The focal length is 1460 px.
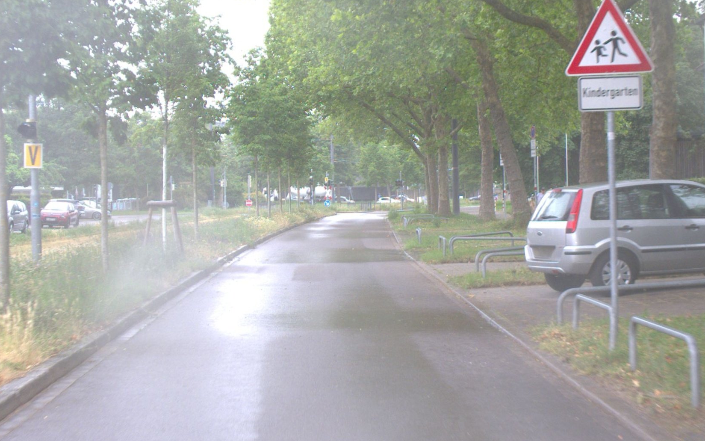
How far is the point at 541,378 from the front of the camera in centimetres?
1250

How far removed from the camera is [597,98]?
13.9m

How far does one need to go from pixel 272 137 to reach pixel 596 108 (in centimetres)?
4296

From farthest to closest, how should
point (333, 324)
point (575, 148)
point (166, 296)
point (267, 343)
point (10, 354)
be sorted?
point (166, 296), point (333, 324), point (267, 343), point (575, 148), point (10, 354)

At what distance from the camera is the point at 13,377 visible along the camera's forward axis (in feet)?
36.2

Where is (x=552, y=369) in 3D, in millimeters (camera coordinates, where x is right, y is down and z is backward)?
(1798, 1332, -13231)

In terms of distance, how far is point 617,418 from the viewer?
1045 cm

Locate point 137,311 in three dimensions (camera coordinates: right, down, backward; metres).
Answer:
(-2.50, 1.04, -16.97)

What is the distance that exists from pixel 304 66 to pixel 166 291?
160ft

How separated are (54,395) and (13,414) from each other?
117 centimetres

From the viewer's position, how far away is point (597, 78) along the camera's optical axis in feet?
45.7

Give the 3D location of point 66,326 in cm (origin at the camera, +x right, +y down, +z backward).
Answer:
(-282, 104, -1444)

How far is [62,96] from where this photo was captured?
15.0m

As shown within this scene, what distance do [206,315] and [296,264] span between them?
1247 cm

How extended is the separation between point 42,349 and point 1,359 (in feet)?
1.15

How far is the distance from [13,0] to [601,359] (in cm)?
697

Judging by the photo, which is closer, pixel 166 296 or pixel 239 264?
pixel 166 296

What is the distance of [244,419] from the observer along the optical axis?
33.0 ft

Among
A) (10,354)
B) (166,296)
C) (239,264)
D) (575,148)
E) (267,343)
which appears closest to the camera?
(10,354)

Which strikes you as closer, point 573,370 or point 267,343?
point 573,370

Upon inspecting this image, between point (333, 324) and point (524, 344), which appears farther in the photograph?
point (333, 324)

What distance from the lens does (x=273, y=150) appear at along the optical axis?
190 ft

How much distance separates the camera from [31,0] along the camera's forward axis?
14701mm
